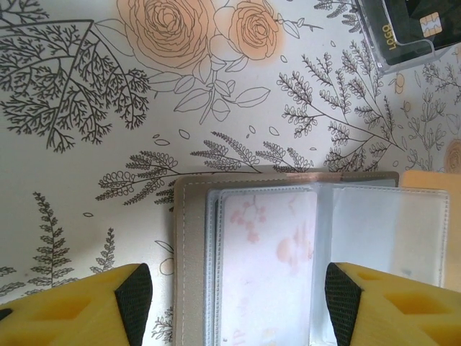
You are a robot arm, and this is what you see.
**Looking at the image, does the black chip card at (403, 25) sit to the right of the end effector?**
yes

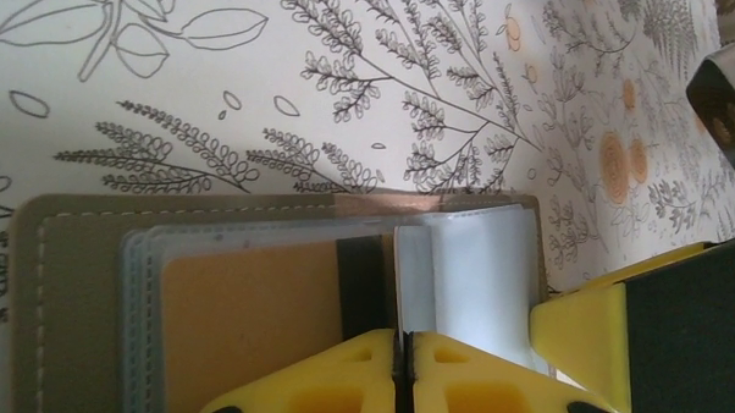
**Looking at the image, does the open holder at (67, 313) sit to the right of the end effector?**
no

